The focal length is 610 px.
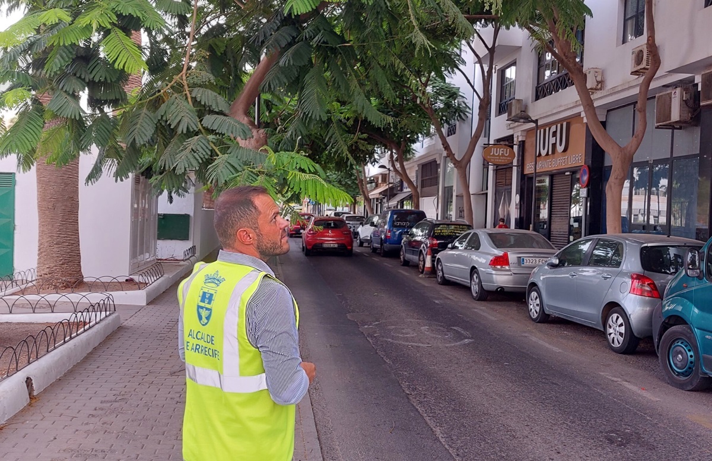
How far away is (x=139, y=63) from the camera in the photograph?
13.9 ft

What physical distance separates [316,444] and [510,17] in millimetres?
6873

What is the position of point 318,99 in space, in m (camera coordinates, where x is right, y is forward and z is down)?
(-0.31, 5.06, -1.09)

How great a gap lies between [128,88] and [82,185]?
7952 mm

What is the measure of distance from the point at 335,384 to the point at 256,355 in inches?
174

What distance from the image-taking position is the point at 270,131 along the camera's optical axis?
5.93m

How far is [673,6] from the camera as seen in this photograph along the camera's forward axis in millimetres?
13078

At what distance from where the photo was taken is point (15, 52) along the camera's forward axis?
14.0 ft

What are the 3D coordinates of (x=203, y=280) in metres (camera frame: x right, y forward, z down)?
(-0.58, 2.29, 0.19)

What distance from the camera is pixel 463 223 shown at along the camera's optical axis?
701 inches

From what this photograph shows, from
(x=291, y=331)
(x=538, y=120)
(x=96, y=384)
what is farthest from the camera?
(x=538, y=120)

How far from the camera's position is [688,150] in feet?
45.0

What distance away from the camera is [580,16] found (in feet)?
28.5

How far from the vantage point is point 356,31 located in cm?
579

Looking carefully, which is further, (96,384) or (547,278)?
(547,278)

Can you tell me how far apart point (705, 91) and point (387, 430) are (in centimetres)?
1050

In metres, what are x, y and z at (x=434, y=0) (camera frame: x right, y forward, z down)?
(0.71, 5.54, -2.09)

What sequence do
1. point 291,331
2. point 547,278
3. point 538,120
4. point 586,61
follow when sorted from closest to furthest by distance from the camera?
point 291,331 → point 547,278 → point 586,61 → point 538,120

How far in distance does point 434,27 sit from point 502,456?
925 cm

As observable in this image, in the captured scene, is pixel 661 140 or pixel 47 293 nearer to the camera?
pixel 47 293

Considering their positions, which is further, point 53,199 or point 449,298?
point 449,298

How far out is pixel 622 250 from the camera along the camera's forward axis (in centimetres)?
817

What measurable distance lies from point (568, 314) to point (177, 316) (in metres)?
6.03
